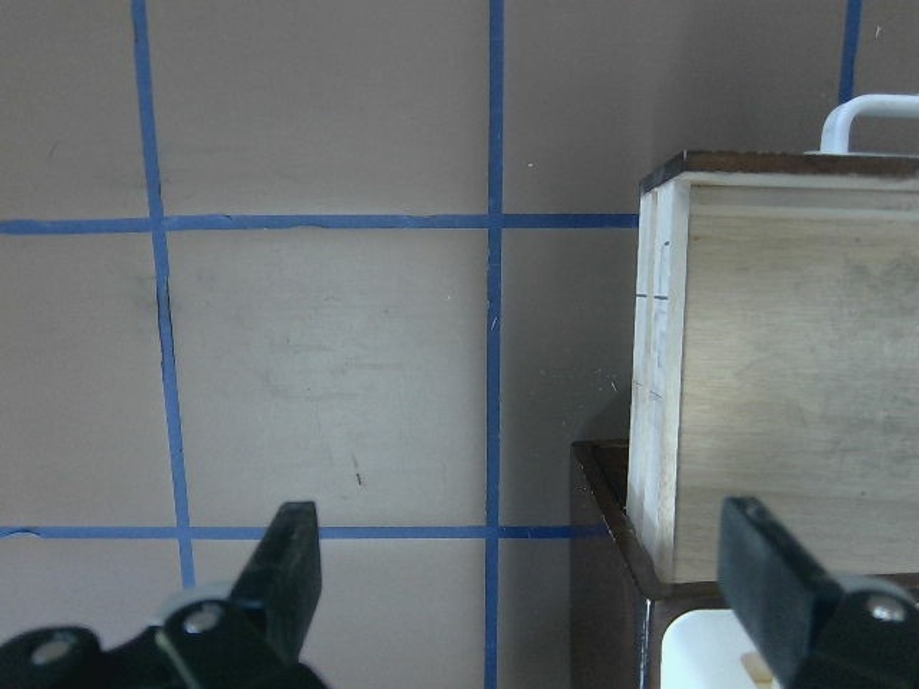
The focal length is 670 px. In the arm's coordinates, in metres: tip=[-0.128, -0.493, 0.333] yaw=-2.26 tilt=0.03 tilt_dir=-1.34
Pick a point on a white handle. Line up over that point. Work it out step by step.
White handle: at (879, 104)
Where the gripper would land: (488, 313)
Error right in the picture ≈ 0.187 m
Error up in the picture ≈ 0.119 m
Picture right, in the arm's axes = (cos(yaw), sin(yaw)) = (cos(-2.26), sin(-2.26)) = (-0.636, -0.772)
Picture up, in the arm's axes = (-sin(yaw), cos(yaw)) = (0.772, -0.636)
Move = error right × picture right + error up × picture up = 0.187 × (-0.636, -0.772) + 0.119 × (0.772, -0.636) = (-0.027, -0.220) m
New position = tip + move = (-0.128, -0.493) + (-0.027, -0.220) = (-0.155, -0.713) m
Distance to move = √((-0.027)² + (-0.220)²) = 0.222 m
Lined up before the move (within 0.02 m)? 0.222 ≥ 0.02, so no
